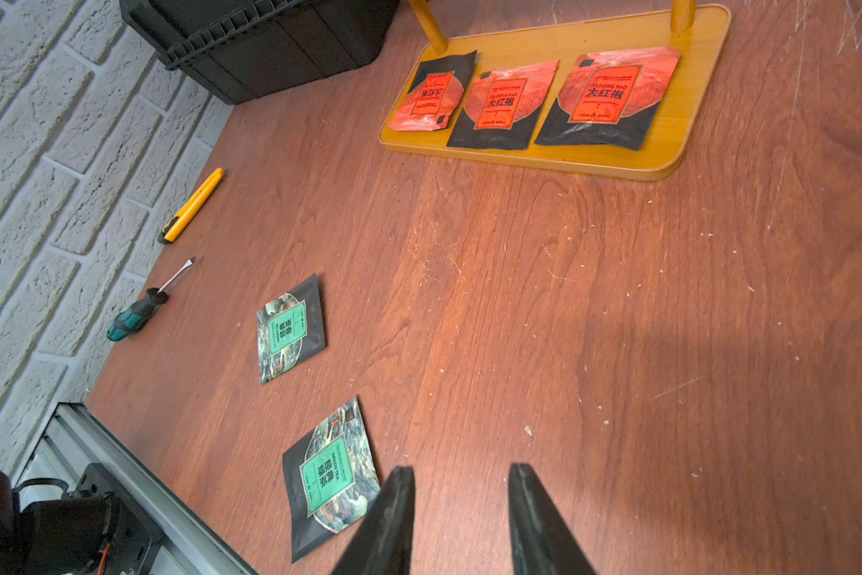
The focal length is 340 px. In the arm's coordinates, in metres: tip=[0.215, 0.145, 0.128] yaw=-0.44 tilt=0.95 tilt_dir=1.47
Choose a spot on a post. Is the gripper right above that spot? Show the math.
Post: at (434, 32)
Where the gripper would land: (553, 470)
Error right in the image ≈ -0.080 m
Error up in the image ≈ 0.390 m
Image right, in the arm's axes = (cos(yaw), sin(yaw)) = (cos(-0.44), sin(-0.44)) = (0.905, -0.426)
Image up, in the arm's axes = (-sin(yaw), cos(yaw)) = (0.426, 0.905)
Move = error right * image right + error up * image up = -0.080 * (0.905, -0.426) + 0.390 * (0.426, 0.905) = (0.094, 0.387) m
Target = tip + move = (0.215, 0.145) + (0.094, 0.387) = (0.309, 0.532) m
Distance to move = sqrt(0.094^2 + 0.387^2) = 0.398 m
Lined up (within 0.02 m)? 0.398 >= 0.02, so no
